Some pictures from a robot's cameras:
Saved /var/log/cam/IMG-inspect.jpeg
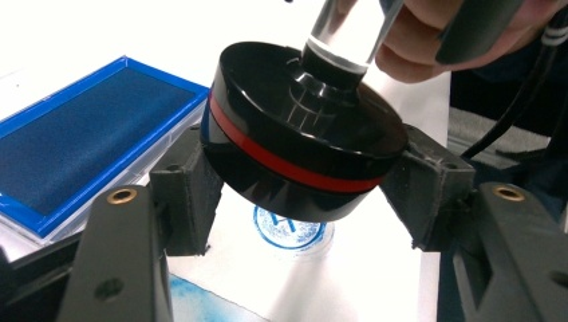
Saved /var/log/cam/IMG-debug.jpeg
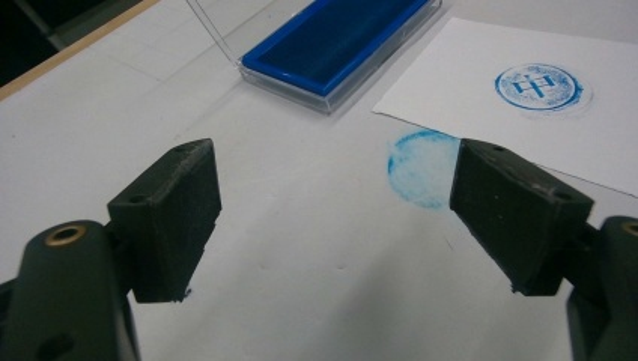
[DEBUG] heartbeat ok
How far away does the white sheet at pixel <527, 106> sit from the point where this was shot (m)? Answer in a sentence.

The white sheet at pixel <527, 106> is at a depth of 0.173m.

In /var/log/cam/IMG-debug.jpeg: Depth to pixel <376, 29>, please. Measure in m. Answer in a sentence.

From the look of it, pixel <376, 29> is 0.224m from the camera.

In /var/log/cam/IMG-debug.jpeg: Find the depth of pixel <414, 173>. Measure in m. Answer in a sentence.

The camera sees pixel <414, 173> at a depth of 0.164m.

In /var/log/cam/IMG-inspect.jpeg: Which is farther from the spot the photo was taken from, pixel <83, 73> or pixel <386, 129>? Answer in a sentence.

Between pixel <83, 73> and pixel <386, 129>, the object deeper in the scene is pixel <83, 73>.

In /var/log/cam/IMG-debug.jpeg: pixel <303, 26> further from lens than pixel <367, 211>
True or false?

true

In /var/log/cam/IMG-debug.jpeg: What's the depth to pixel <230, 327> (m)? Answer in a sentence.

The camera is separated from pixel <230, 327> by 0.138m.

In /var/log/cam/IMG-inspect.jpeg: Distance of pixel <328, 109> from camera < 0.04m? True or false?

false

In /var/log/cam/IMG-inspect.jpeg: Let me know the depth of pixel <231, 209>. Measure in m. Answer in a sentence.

The camera is separated from pixel <231, 209> by 0.166m.

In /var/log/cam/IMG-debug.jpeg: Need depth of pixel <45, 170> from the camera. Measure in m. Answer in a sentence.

The image puts pixel <45, 170> at a depth of 0.236m.

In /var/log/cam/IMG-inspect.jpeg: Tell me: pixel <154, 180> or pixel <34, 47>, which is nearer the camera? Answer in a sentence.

Between pixel <154, 180> and pixel <34, 47>, the one closer to the camera is pixel <154, 180>.

